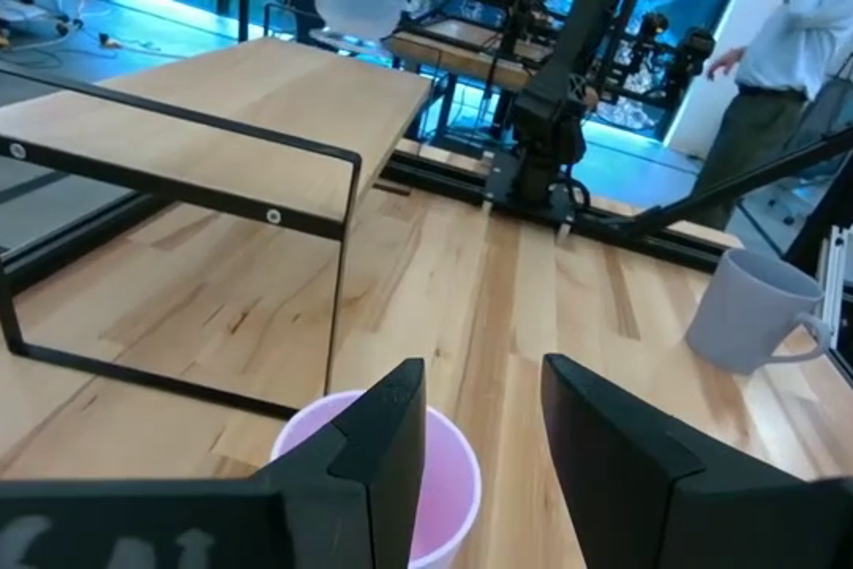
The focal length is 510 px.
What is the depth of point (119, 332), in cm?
36.1
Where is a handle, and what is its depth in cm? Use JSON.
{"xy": [817, 326], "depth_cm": 45.2}
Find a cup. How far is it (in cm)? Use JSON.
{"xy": [762, 299], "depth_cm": 45.6}
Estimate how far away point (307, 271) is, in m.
0.481
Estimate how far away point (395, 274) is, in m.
0.513
